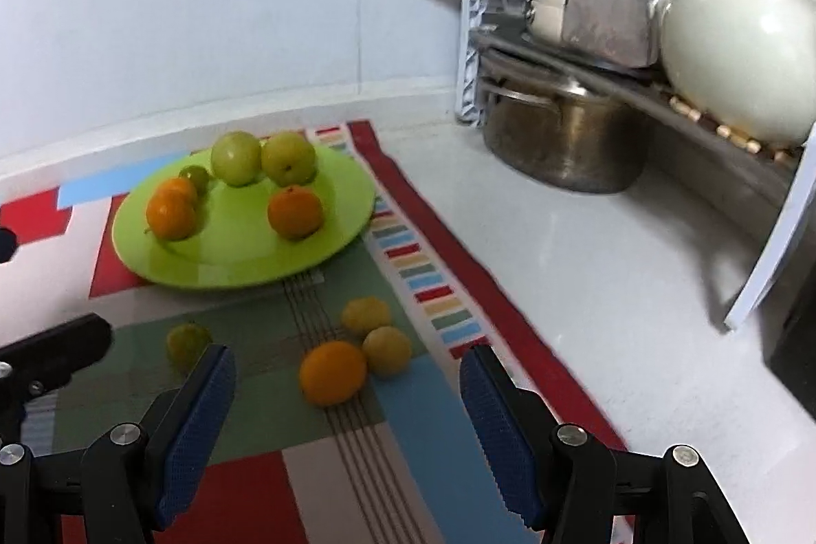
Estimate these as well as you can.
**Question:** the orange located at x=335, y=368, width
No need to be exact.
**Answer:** 35 mm.

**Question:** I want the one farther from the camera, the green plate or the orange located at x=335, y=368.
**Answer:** The green plate.

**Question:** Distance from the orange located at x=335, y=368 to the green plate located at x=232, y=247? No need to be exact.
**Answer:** 150 mm.

